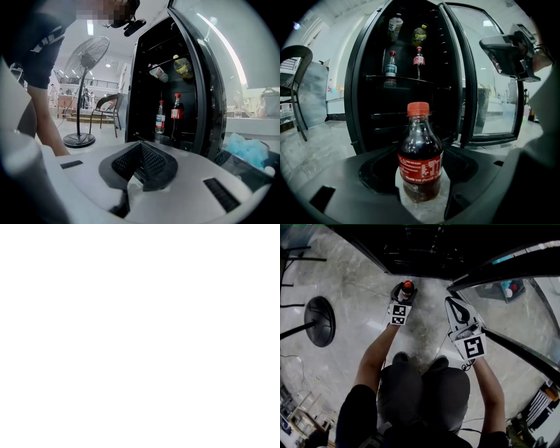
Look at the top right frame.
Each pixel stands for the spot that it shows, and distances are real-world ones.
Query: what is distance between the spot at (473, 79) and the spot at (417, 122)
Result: Approx. 249 millimetres.
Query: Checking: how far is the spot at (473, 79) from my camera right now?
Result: Approx. 180 millimetres.
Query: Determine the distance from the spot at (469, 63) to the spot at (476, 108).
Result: Approx. 166 millimetres.
